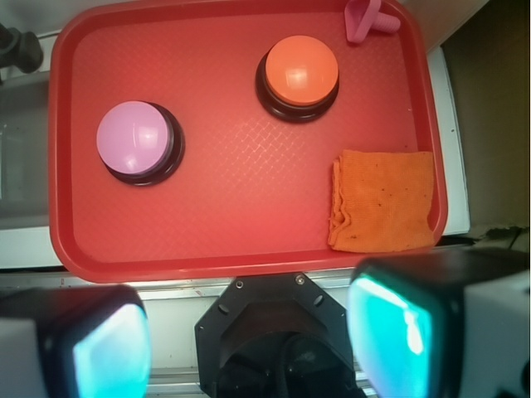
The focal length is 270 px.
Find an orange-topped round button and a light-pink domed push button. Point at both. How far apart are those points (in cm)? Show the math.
Orange-topped round button: pixel (297, 70), depth ~ 24.6 cm
Light-pink domed push button: pixel (137, 138), depth ~ 25.3 cm
Offset in the image plane ~ 16.1 cm
Depth offset = 25.3 - 24.6 = 0.7 cm
Distance = sqrt(offset in the image plane**2 + depth offset**2) = sqrt(16.1**2 + 0.7**2) = 16.1 cm
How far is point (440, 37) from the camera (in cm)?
28.3
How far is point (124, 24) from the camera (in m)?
0.297
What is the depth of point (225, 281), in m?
0.293
